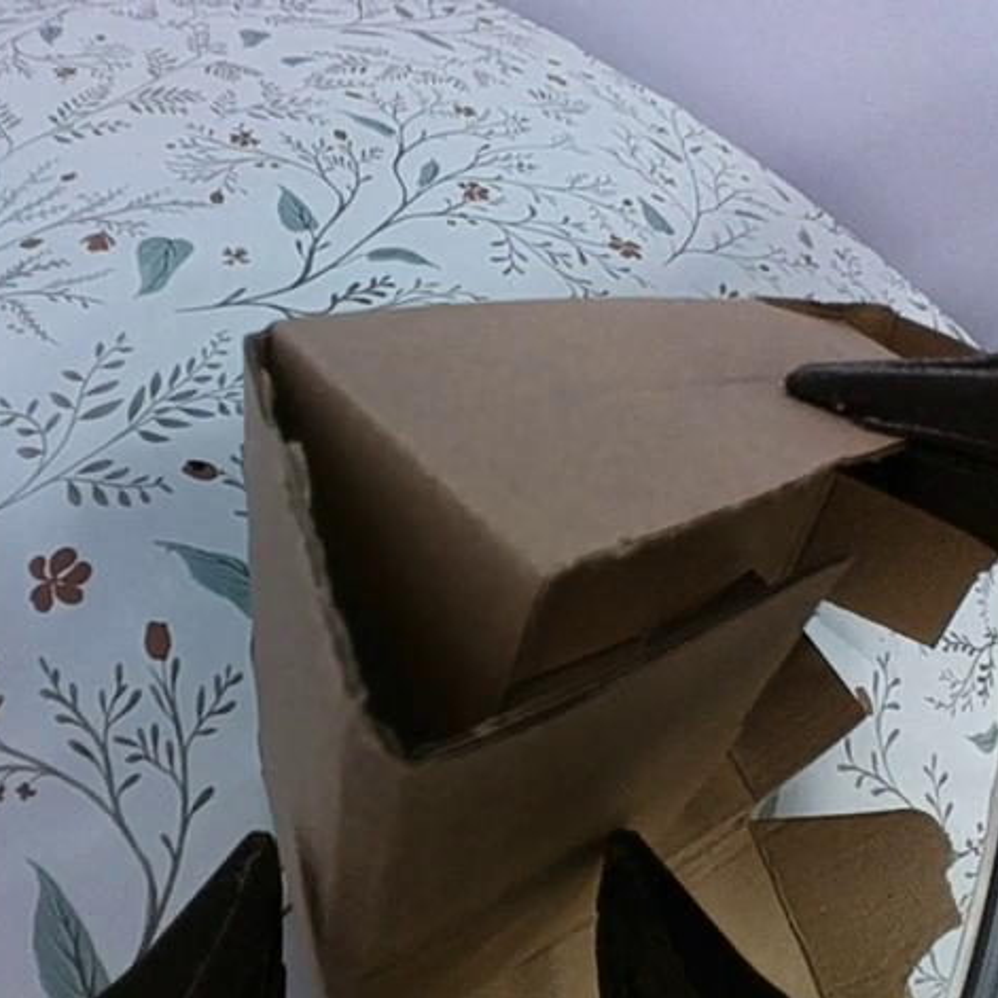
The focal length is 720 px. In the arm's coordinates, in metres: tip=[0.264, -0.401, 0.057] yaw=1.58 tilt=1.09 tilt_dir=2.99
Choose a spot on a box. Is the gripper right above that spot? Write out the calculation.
Box: at (554, 530)
Where the gripper would land: (443, 872)
Gap right in the image ≈ -0.010 m (as if seen from straight overhead; perspective puts the point's pixel right of the landing spot)
Gap up in the image ≈ 0.017 m
Image right, in the arm's axes = (cos(yaw), sin(yaw)) = (cos(1.58), sin(1.58)) = (-0.009, 1.000)
Image up, in the arm's axes = (-sin(yaw), cos(yaw)) = (-1.000, -0.009)
Move = gap right * image right + gap up * image up = -0.010 * (-0.009, 1.000) + 0.017 * (-1.000, -0.009) = (-0.017, -0.010) m
New position = tip + move = (0.264, -0.401) + (-0.017, -0.010) = (0.247, -0.411) m
Length of the move = sqrt((-0.017)^2 + (-0.010)^2) = 0.01972 m
Lined up (within 0.02 m)? 0.01972 < 0.02, so yes
